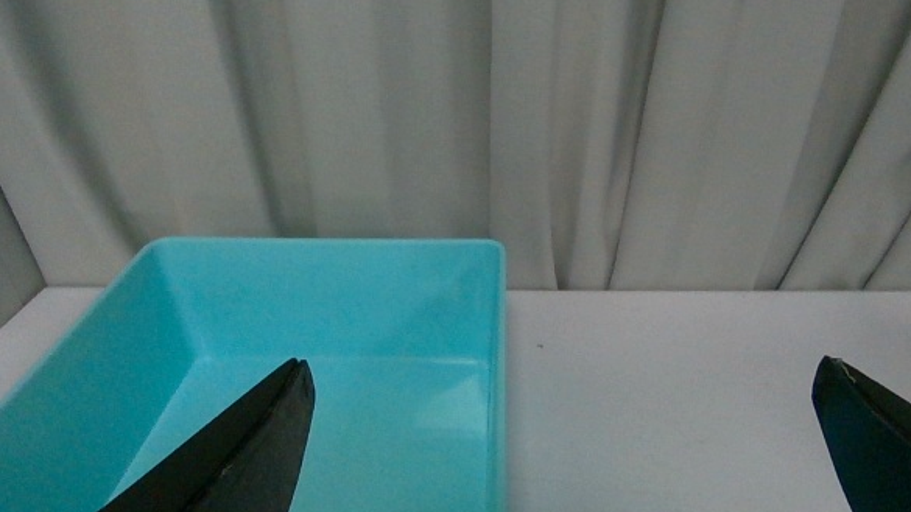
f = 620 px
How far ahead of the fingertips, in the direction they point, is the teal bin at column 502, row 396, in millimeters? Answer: approximately 145mm
